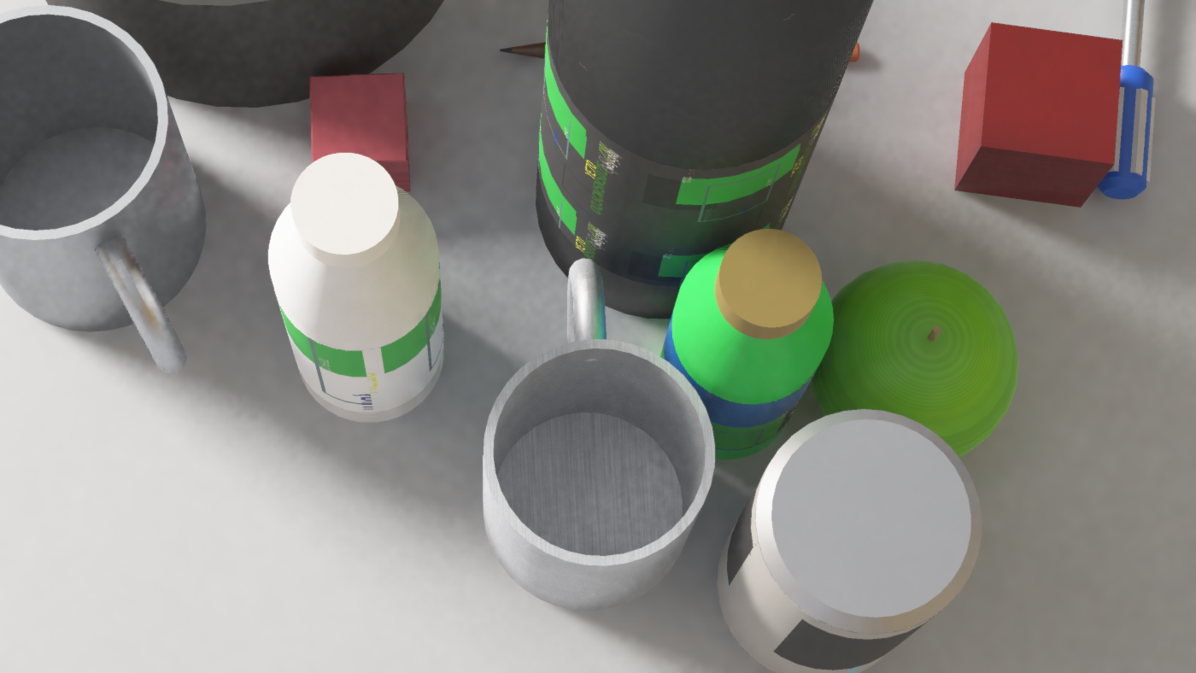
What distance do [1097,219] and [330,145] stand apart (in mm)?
273

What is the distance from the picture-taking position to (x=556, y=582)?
73.6 cm

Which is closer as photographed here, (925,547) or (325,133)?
(925,547)

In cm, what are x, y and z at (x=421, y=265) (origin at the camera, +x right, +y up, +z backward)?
(-5.2, 2.1, -68.3)

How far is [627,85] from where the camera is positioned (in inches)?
24.22

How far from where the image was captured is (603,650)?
775 millimetres

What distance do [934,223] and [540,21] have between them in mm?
159

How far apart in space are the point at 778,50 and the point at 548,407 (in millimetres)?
222

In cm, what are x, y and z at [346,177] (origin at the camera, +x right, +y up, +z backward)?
(-7.0, 4.5, -64.8)

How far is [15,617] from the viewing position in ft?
2.52

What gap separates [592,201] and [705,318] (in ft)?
0.18

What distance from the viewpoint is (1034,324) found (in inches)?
32.00

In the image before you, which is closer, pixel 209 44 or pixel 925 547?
pixel 925 547

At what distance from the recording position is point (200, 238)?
797mm

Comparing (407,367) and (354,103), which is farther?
(354,103)

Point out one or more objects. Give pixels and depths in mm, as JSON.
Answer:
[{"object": "screwdriver", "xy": [1132, 114], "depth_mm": 816}, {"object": "mug", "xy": [594, 463], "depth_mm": 788}]

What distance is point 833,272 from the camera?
81.4 cm

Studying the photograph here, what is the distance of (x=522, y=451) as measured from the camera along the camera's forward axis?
78.8 cm
